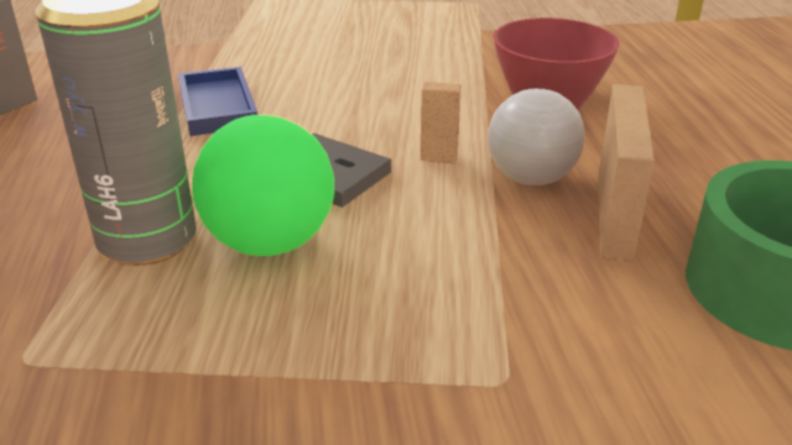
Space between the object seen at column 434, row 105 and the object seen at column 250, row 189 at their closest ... 9 cm
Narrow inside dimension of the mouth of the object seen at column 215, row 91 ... 4 cm
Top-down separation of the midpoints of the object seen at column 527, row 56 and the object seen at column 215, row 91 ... 24 cm
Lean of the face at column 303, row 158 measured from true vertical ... 40°
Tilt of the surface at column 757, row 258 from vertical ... 0°
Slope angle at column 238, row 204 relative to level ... 75°
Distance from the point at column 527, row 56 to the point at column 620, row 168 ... 23 cm
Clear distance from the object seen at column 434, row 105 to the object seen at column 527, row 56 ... 7 cm
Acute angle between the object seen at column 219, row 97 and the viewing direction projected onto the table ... 17°
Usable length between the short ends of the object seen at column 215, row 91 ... 7 cm
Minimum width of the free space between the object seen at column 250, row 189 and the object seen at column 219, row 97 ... 11 cm
